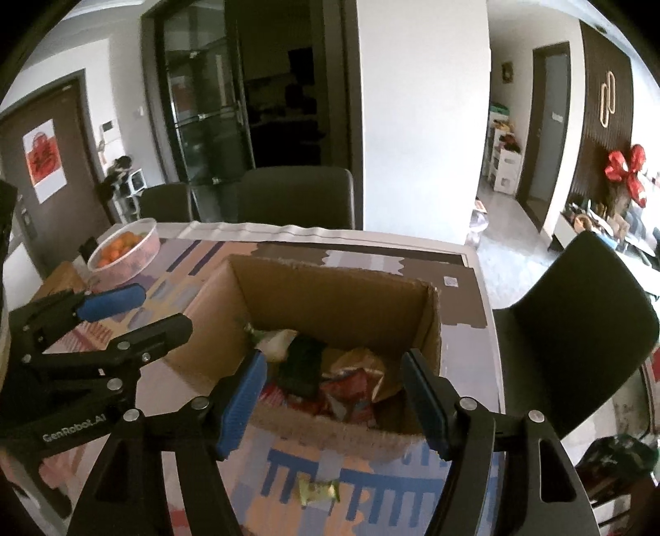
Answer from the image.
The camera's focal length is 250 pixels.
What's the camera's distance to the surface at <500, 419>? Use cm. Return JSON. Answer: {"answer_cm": 6.6}
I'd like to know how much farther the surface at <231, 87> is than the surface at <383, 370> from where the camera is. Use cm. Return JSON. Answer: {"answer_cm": 83.9}
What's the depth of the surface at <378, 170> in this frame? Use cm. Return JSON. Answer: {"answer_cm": 118.2}
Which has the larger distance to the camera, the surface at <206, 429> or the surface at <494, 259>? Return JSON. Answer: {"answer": "surface at <494, 259>"}
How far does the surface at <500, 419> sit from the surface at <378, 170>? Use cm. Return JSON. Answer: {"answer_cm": 128.7}
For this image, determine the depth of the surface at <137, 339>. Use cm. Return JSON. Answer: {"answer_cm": 9.4}
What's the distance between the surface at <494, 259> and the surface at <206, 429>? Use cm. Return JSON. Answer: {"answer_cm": 205.5}
